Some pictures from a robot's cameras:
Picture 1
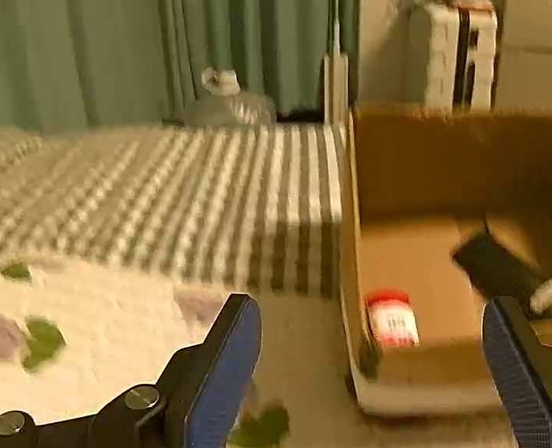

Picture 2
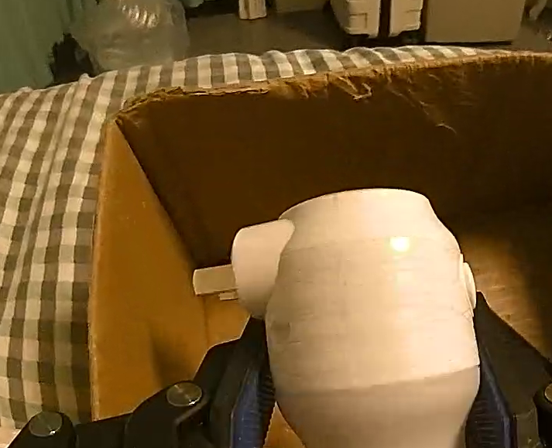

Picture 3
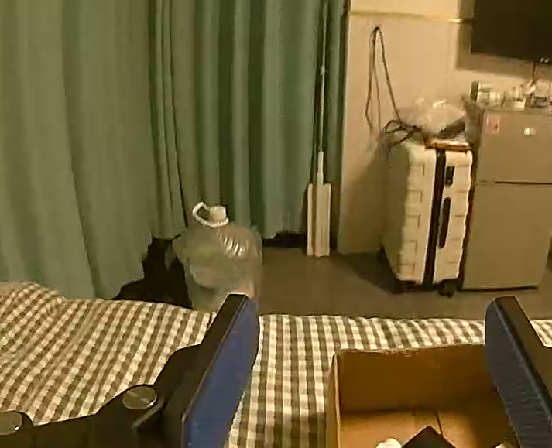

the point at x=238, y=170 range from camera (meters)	2.301
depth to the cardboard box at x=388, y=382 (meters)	0.460
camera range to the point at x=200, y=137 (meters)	2.271
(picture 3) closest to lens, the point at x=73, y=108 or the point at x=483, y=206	point at x=73, y=108
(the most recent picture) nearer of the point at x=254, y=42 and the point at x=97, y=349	point at x=97, y=349
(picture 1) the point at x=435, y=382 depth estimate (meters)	0.217
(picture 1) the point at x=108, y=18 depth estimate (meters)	1.554
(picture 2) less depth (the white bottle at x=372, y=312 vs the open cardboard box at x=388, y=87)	white bottle
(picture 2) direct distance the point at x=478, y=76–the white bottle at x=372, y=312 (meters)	0.097
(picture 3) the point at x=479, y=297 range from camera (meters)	1.908
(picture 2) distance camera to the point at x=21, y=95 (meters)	0.335
